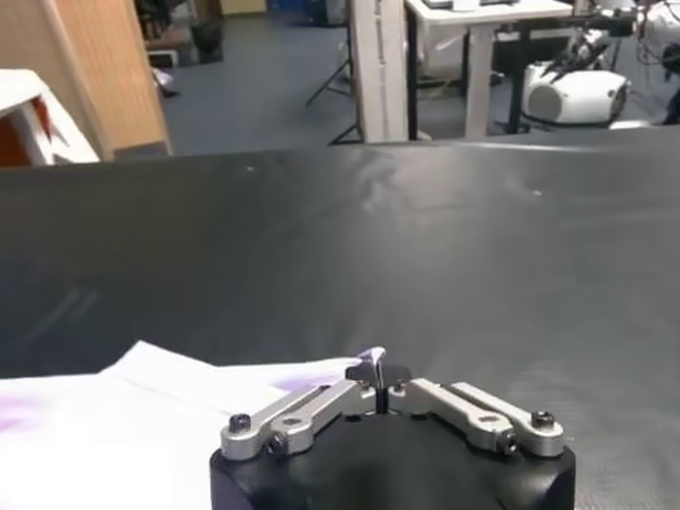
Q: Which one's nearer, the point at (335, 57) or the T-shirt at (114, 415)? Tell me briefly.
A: Going with the T-shirt at (114, 415).
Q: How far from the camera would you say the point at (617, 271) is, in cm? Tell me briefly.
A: It's about 30.4 cm away.
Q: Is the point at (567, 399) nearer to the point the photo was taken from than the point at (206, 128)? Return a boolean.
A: True
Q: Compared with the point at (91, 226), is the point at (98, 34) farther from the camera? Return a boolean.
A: True
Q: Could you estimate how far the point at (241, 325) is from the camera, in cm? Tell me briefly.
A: Its depth is about 29.7 cm.
